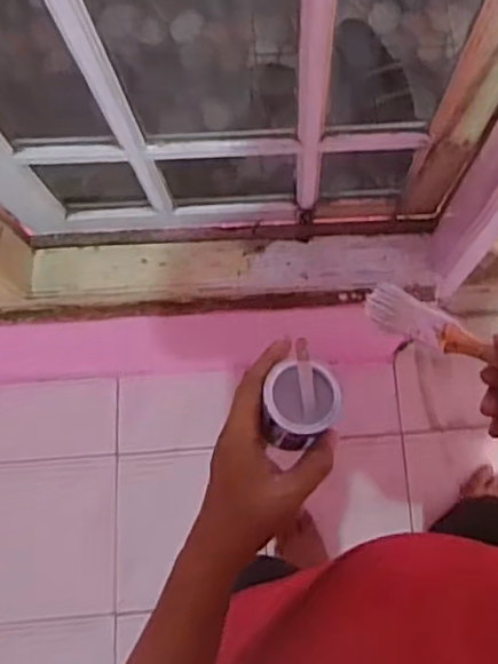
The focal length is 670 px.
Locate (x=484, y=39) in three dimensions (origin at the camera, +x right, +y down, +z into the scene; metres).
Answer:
(0.216, -0.269, 0.579)

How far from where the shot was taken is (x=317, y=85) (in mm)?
643

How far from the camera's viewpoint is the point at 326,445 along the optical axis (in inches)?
19.38

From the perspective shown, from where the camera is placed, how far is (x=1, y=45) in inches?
53.63

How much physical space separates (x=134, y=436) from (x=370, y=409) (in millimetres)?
523

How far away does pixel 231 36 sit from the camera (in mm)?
1312

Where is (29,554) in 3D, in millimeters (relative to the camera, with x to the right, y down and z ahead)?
(-463, 469, 1554)

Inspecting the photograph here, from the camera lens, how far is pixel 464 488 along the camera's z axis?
1424 millimetres

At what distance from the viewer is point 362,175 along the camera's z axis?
1.19 meters

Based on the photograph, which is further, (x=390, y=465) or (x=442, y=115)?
(x=390, y=465)

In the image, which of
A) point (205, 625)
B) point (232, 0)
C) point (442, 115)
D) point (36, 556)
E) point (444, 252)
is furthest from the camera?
point (36, 556)

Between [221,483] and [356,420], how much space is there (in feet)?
3.31

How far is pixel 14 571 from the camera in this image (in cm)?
154.1

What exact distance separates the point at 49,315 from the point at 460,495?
0.89 meters

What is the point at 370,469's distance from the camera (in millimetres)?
1463

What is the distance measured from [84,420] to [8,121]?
0.69 metres

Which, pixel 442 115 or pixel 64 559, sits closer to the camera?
pixel 442 115

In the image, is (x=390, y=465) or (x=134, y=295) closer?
(x=134, y=295)

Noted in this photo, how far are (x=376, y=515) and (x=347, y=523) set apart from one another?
6.3 centimetres

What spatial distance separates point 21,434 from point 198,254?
2.557 ft

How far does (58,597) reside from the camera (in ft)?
5.06

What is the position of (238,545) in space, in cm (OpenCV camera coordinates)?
(-0.6, 14.5, 48.4)

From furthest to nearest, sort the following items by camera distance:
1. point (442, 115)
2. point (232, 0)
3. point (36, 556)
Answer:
point (36, 556) → point (232, 0) → point (442, 115)
